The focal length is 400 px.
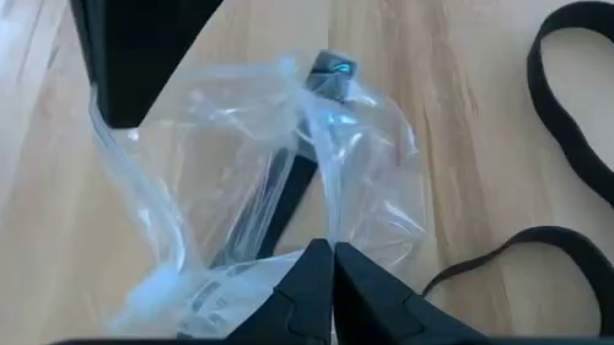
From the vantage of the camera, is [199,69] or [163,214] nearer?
[163,214]

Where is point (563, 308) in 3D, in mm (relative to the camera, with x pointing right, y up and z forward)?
(93, -50, 143)

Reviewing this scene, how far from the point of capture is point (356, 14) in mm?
215

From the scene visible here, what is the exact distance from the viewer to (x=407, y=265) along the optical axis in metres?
0.158

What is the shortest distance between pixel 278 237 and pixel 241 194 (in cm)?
2.8

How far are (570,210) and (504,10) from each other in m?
0.103

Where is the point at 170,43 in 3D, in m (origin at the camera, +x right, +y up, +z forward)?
(-0.045, 0.042, 0.132)

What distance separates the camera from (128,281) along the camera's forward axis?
0.177 metres

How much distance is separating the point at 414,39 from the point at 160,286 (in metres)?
0.168

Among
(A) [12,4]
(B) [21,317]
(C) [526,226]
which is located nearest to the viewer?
(C) [526,226]

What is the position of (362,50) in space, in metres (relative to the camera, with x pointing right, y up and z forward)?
(0.028, 0.061, 0.205)

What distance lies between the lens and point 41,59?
24.8 centimetres

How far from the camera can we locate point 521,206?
0.160m

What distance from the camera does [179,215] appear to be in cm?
18.5

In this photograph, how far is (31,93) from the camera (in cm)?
23.8

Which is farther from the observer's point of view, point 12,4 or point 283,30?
point 12,4

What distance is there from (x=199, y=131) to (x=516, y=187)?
14.8 cm

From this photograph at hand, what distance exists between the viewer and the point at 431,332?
0.195 ft

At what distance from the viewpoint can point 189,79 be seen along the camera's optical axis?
0.218 metres

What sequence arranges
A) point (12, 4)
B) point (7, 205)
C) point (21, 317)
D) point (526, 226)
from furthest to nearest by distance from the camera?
point (12, 4) → point (7, 205) → point (21, 317) → point (526, 226)

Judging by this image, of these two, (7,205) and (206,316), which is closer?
(206,316)

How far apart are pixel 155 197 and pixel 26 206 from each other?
0.249 feet

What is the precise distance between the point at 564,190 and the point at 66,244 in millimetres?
225
